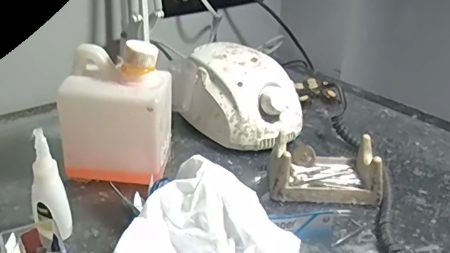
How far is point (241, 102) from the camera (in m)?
0.467
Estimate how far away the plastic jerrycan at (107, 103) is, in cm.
41.2
